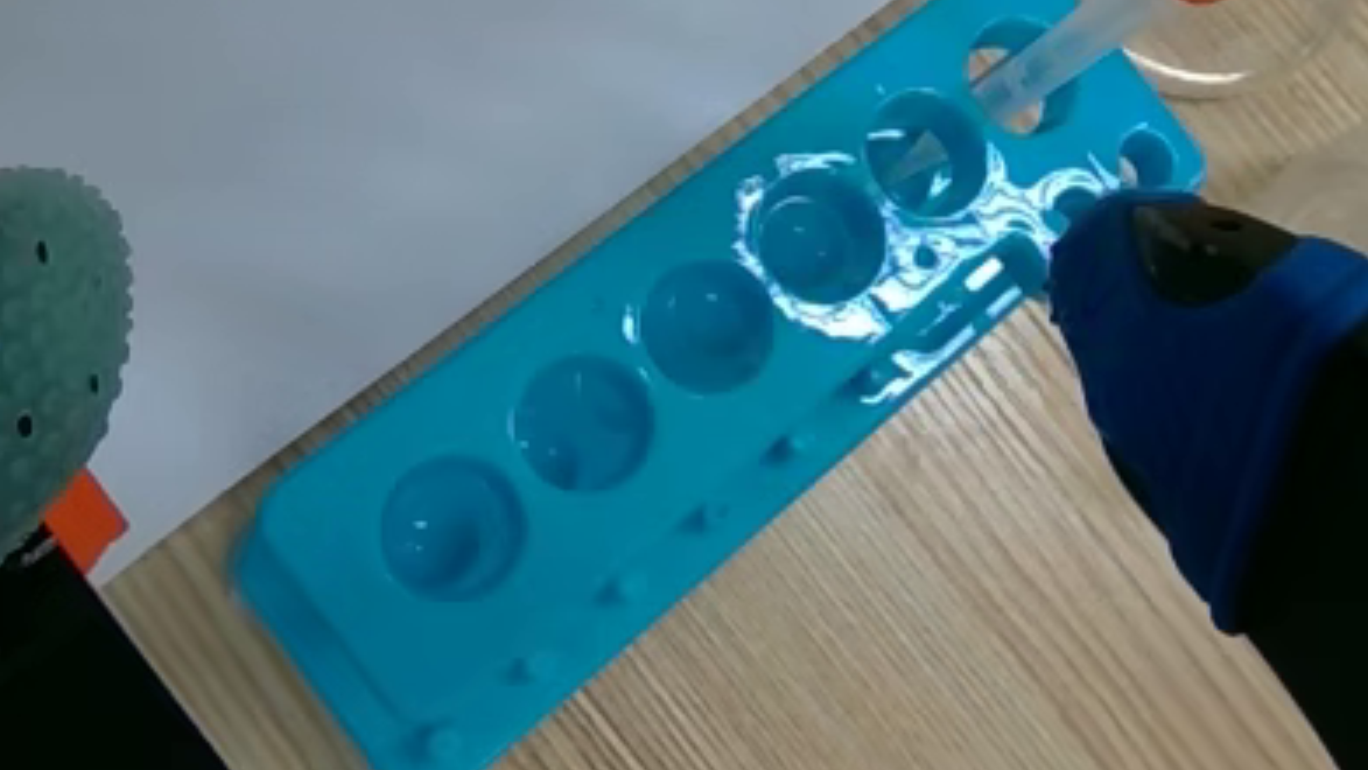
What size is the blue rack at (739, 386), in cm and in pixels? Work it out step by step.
Actual size ≈ 14.3 cm
Opposite edges: (305, 684), (995, 128)
Size in pixels = √((995 − 305)² + (684 − 128)²) = 886 px
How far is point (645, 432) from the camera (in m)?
0.195
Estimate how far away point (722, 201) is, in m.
0.200
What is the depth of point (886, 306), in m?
0.206
